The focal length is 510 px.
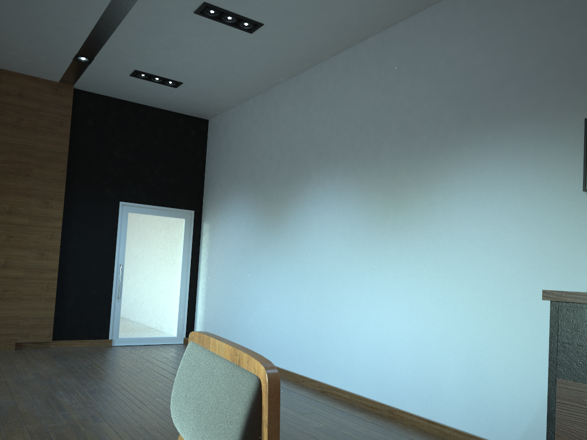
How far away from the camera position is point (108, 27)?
5363 mm

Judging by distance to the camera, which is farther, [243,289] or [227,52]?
[243,289]

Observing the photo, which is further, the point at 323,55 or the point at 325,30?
the point at 323,55

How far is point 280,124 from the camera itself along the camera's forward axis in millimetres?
6572

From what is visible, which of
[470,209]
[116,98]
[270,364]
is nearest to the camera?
[270,364]

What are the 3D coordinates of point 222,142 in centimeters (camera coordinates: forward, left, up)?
(797, 111, 159)

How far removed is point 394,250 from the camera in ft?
15.4

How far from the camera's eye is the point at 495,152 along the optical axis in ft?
12.8

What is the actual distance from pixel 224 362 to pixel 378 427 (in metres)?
3.78

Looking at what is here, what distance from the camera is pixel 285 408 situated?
15.3 ft

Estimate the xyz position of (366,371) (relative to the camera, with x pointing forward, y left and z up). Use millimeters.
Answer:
(4880, -702, -1232)

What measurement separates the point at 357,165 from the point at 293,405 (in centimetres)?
247

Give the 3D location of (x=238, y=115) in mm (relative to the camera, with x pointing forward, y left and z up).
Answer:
(7587, 818, 1914)

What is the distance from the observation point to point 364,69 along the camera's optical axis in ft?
17.3

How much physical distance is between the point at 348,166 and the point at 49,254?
4394 mm

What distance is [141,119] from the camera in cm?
786

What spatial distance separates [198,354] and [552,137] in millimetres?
3405

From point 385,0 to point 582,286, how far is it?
115 inches

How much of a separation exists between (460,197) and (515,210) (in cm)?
52

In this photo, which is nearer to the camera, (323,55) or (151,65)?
(323,55)

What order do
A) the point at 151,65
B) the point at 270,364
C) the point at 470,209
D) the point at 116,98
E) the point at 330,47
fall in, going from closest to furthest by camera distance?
the point at 270,364
the point at 470,209
the point at 330,47
the point at 151,65
the point at 116,98

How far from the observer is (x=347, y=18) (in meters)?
4.88

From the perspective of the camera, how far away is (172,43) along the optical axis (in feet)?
18.6
